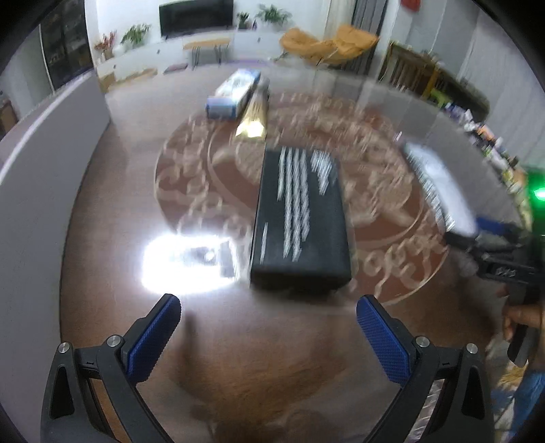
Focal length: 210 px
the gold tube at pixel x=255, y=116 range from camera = 207 mm.
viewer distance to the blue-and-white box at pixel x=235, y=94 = 208 mm.
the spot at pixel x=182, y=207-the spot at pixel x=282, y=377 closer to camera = The spot at pixel x=282, y=377.
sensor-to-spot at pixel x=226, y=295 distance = 124 mm.
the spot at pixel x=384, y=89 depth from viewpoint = 377 mm.
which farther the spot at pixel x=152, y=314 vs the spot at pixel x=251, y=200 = The spot at pixel x=251, y=200.
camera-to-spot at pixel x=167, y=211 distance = 149 mm.
